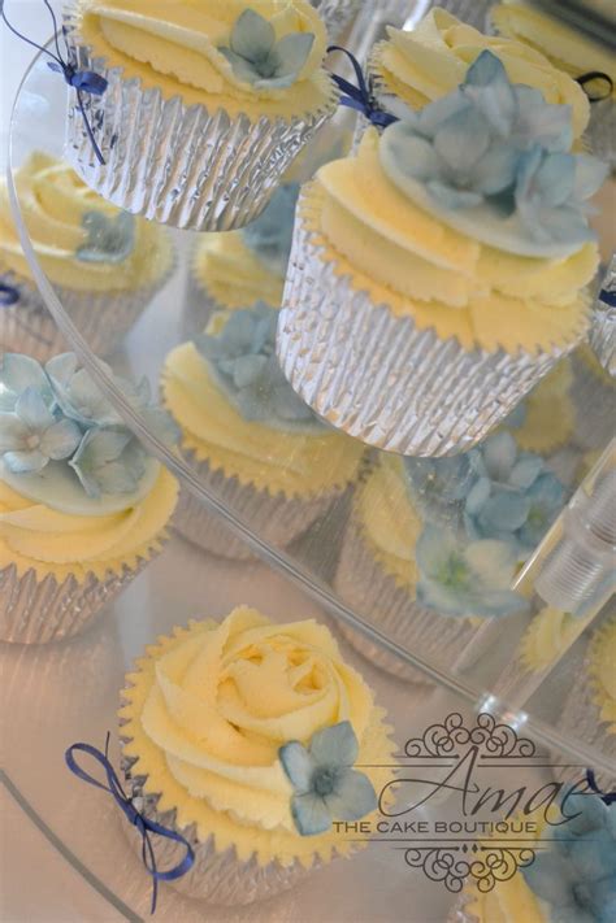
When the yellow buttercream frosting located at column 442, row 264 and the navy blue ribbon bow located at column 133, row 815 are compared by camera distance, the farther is the navy blue ribbon bow.
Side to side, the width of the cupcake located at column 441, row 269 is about 69 mm.
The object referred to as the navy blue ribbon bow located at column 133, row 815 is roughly 43 mm long.
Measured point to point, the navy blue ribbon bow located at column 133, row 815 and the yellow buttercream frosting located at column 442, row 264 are 167 mm apart.
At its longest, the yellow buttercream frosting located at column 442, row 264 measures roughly 69 mm.
